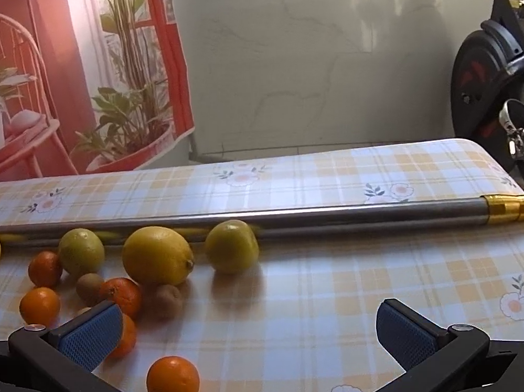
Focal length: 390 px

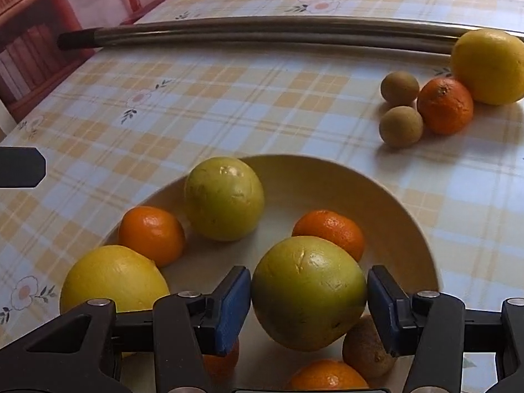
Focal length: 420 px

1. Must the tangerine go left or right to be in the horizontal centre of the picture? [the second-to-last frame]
right
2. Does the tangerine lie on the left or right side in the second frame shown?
right
